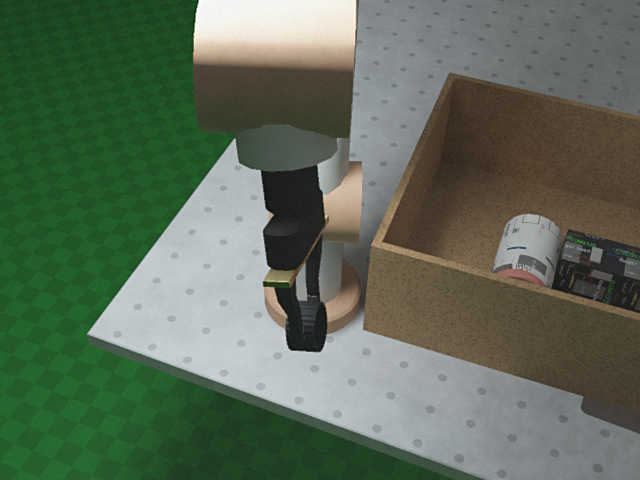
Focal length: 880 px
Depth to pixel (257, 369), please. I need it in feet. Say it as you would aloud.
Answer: Four feet.
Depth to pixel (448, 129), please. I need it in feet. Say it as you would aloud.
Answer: Five feet.
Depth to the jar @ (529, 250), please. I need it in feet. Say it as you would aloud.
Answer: Four feet.
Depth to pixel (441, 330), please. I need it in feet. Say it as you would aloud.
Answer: Four feet.
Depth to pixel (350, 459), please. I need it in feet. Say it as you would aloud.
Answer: Seven feet.
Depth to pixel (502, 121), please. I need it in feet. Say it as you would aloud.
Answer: Five feet.
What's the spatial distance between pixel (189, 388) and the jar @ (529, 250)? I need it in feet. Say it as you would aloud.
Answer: Four feet.
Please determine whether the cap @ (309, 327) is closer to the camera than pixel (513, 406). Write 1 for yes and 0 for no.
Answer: 1
